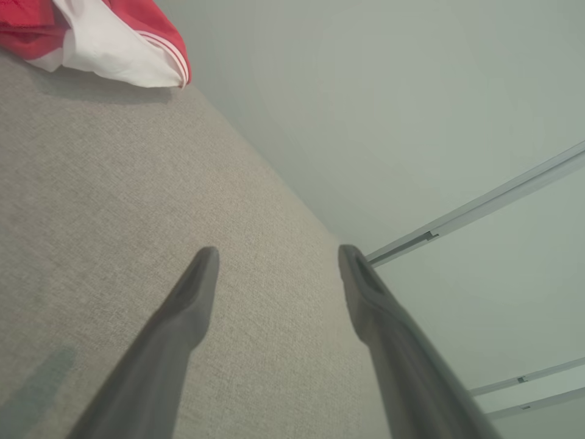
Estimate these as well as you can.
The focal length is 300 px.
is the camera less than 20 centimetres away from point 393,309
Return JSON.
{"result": true}
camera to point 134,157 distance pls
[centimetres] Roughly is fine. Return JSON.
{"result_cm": 22}
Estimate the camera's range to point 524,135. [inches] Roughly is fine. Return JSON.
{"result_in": 27}
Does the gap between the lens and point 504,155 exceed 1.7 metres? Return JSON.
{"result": false}
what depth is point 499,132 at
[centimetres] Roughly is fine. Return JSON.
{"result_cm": 70}
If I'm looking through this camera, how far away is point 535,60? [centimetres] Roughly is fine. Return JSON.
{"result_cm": 60}
